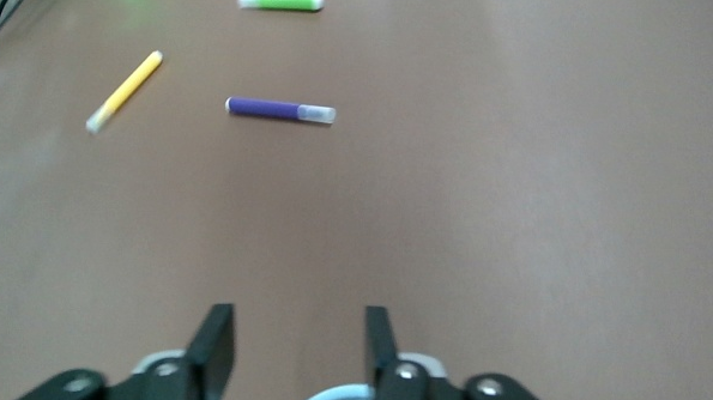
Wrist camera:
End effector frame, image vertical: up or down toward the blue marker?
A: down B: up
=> B
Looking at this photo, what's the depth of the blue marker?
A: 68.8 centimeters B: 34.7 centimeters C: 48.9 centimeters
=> C
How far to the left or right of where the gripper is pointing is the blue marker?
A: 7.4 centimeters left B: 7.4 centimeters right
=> A
